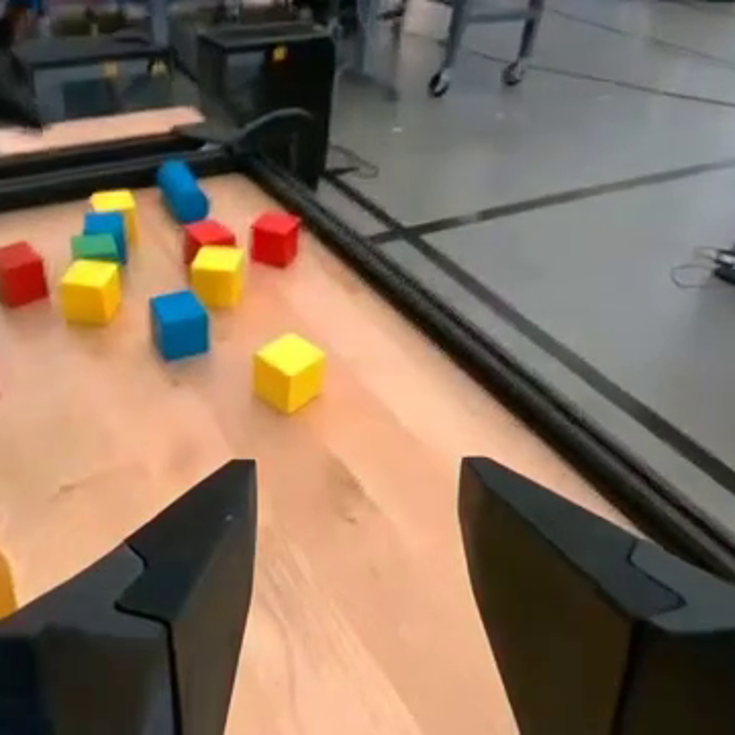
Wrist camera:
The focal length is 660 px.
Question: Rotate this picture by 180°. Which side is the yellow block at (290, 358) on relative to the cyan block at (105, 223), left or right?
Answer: left

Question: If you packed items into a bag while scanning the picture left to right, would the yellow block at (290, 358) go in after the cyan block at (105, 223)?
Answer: yes

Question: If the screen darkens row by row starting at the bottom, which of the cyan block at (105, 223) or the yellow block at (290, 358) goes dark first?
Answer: the yellow block

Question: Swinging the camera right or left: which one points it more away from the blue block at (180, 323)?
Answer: right

